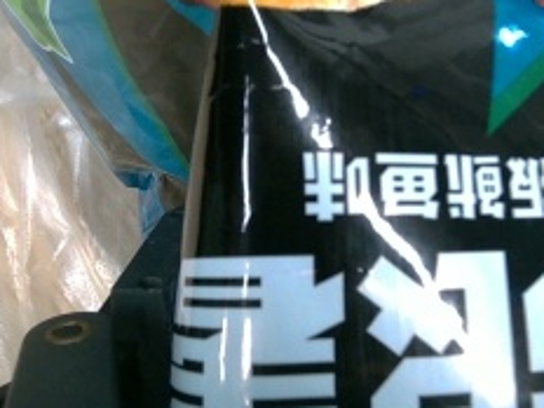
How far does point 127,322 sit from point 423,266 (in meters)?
0.05

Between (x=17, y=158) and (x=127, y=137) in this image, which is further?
(x=17, y=158)

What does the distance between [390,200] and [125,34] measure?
45 millimetres

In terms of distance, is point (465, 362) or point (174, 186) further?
point (174, 186)

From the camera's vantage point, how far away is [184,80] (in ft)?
0.25

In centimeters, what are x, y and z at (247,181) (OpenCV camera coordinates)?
(-0.3, -0.3, 6.0)

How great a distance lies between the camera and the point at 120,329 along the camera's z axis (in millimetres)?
79

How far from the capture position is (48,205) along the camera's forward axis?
17.6cm

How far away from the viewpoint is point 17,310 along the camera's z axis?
0.17 metres

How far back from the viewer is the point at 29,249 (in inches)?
6.79

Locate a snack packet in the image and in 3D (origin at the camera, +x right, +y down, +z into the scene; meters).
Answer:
(392,275), at (0.014, 0.008, 0.059)

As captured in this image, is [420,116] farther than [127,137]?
No

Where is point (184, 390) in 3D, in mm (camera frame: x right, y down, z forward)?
(-10, 22, 62)

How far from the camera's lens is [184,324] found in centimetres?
6.3

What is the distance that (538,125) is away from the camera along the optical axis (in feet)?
0.20

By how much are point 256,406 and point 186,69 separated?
0.05 m

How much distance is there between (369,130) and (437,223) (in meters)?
0.01

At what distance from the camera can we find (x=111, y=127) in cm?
10.1
